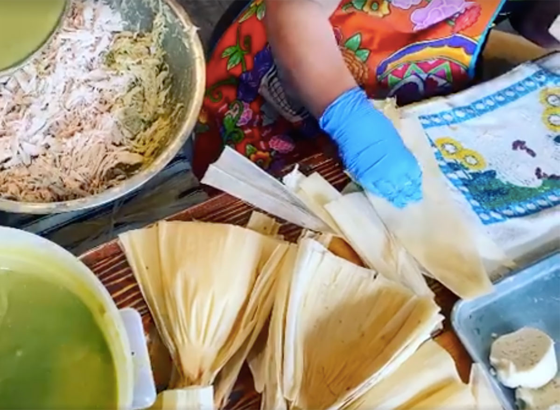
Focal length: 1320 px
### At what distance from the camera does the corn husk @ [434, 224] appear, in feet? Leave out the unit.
4.6

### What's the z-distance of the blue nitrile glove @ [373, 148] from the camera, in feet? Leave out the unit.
4.8

